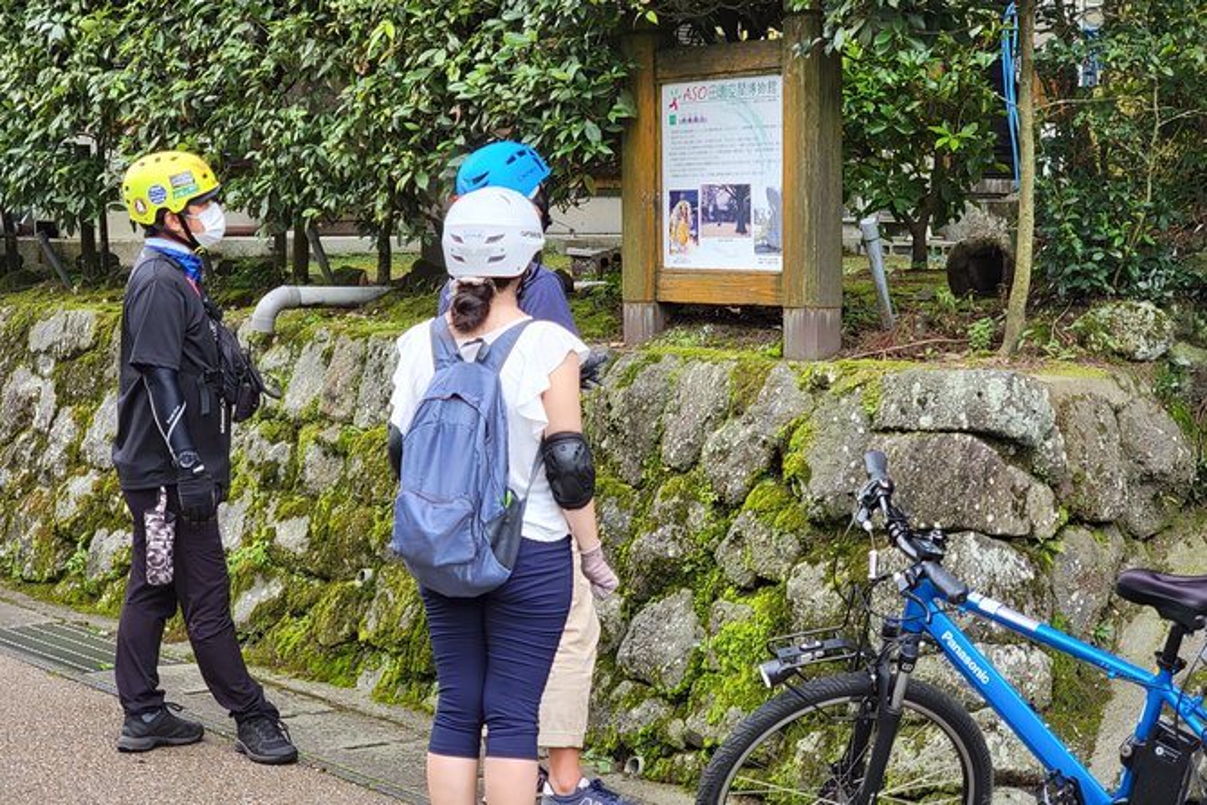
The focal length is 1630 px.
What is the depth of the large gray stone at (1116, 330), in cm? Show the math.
Edges: (1070, 330), (1174, 330)
Real size ≈ 38.7 cm
Size in pixels = 1174 - 1070 = 104 px
Distance from the camera = focal length * real size / size in pixels = 1630 * 38.7 / 104 = 606.5 cm
